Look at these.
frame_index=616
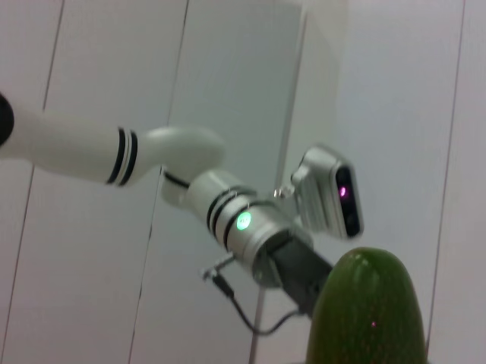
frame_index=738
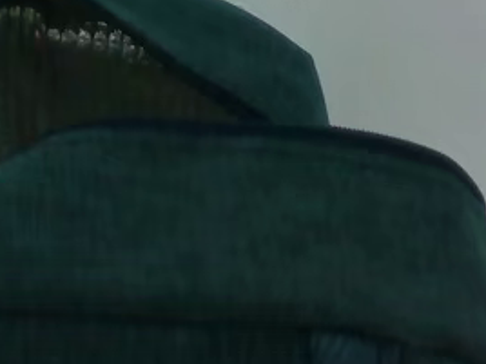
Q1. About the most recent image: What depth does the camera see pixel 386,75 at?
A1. The camera is 49.1 centimetres from pixel 386,75.

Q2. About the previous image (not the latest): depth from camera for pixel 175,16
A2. Roughly 109.8 centimetres from the viewpoint.

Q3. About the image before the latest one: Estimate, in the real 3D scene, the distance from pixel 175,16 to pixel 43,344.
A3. approx 81.2 centimetres

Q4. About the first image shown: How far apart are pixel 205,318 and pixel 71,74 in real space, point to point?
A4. Around 64.4 centimetres, point to point.

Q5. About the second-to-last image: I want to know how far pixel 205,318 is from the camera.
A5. Estimated at 110.8 centimetres.

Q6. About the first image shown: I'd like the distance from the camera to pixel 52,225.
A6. That's 104.2 centimetres.

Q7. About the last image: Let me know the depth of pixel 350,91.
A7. Maybe 50.9 centimetres.

